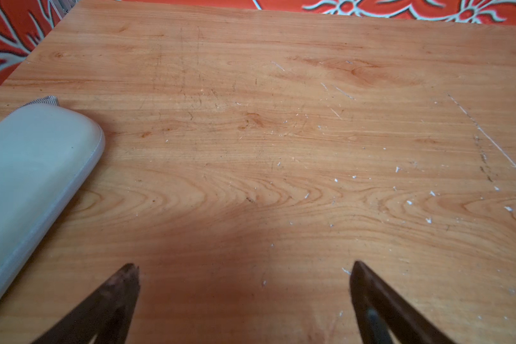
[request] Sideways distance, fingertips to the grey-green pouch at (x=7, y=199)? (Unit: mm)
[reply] left by 139
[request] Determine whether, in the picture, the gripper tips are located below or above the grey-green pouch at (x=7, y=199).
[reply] below
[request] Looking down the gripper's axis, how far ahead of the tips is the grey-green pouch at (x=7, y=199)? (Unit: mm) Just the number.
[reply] 40
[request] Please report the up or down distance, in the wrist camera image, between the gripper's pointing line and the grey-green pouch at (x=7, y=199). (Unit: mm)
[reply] up by 7
